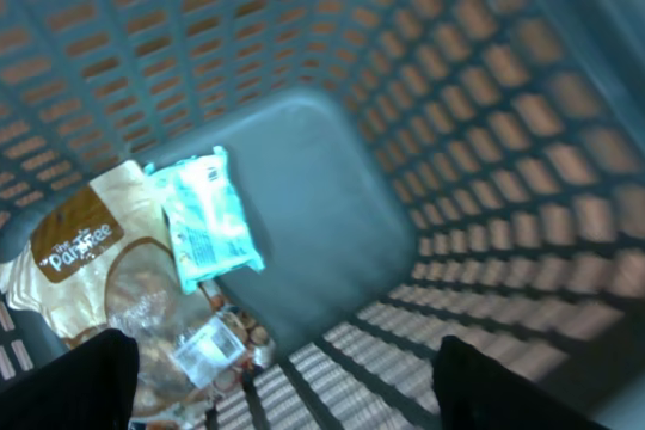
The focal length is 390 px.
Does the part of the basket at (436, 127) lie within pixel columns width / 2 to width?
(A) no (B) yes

B

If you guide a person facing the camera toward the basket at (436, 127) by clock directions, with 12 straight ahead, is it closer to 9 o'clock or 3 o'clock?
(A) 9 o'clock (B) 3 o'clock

A

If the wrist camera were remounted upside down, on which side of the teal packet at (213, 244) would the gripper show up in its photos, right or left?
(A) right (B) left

B

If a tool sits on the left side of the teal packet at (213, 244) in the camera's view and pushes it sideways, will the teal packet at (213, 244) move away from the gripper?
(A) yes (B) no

B

